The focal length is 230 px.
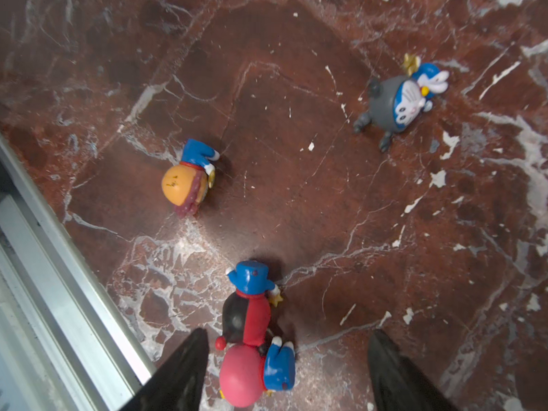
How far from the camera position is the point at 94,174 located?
0.642 ft

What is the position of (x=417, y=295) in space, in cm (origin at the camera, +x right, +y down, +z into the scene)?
(8.8, 5.1, 13.6)

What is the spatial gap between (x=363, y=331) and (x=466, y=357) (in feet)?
0.19

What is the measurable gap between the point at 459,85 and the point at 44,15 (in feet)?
1.17

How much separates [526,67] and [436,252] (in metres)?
0.12

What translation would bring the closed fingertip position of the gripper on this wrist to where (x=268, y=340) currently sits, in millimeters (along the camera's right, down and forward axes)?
(-7, 30, 54)

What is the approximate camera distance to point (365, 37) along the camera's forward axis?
0.16 meters

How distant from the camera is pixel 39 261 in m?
0.20

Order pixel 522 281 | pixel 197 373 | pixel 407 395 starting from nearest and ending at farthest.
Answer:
1. pixel 407 395
2. pixel 197 373
3. pixel 522 281

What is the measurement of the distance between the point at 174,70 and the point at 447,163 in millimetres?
211

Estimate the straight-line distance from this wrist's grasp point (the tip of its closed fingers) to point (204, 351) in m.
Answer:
0.03

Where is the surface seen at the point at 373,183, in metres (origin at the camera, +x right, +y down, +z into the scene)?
(0.066, -0.013, 0.149)

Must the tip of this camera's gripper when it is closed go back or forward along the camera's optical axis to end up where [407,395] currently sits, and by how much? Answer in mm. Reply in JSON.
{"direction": "back", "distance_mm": 32}

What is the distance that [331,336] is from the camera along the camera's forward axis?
0.472ft

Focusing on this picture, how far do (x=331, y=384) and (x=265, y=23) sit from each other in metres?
0.24

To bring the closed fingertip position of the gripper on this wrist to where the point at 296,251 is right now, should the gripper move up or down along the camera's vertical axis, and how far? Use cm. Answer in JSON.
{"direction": "up", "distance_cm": 2.2}

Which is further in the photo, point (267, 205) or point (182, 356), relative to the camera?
point (267, 205)

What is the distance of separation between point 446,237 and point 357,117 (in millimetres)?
91

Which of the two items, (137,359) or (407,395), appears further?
(137,359)

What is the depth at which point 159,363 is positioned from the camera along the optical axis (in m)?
0.17

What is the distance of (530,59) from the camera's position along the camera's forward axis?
13.9cm

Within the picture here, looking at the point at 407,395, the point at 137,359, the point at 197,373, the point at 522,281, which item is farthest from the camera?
the point at 137,359

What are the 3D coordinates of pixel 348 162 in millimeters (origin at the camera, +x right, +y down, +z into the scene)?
(50, -27, 154)

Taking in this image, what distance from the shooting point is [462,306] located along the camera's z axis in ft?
0.43

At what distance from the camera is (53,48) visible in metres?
0.22

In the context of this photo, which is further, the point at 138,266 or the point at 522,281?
the point at 138,266

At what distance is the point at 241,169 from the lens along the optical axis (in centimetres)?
17.0
